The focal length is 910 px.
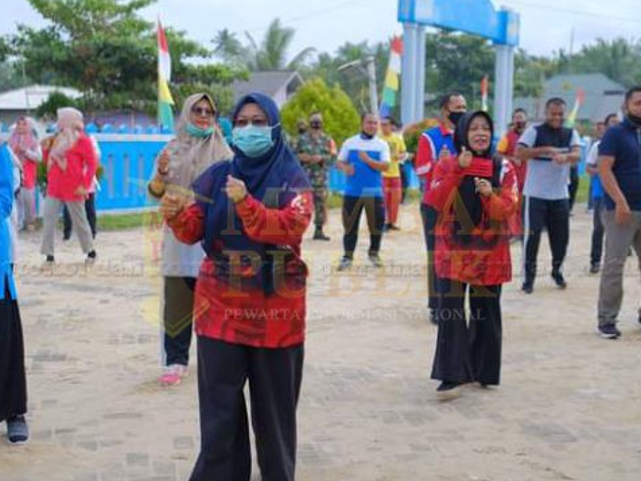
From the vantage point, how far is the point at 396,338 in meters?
7.20

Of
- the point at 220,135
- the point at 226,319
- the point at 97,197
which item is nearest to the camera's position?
the point at 226,319

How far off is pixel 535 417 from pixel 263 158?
2.42 meters

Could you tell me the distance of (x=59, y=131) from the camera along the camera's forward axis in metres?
10.6

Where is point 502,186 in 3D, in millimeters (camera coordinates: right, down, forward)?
(1124, -332, 5587)

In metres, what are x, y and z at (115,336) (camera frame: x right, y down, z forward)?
(-1.62, 0.75, 7.14)

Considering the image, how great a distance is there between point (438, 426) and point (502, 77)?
24.4m

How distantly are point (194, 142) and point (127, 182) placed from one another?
37.2ft

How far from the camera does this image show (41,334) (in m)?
7.13

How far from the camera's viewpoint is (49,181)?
10.5 m

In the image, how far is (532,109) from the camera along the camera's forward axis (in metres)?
61.3

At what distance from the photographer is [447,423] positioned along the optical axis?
5066 millimetres

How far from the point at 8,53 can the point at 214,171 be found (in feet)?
69.0

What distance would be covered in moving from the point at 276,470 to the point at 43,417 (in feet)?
5.91

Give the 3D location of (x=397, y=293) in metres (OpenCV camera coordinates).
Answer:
(0.79, 0.53, 9.19)

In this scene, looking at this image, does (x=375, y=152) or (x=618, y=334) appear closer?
(x=618, y=334)

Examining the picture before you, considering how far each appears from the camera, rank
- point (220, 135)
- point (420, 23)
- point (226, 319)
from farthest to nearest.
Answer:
point (420, 23) → point (220, 135) → point (226, 319)

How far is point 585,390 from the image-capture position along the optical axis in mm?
5754

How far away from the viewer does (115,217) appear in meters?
15.6

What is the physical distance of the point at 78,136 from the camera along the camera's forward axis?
420 inches

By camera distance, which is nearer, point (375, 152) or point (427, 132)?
point (427, 132)

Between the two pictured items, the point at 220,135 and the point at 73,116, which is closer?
the point at 220,135

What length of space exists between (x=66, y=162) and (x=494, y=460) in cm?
739
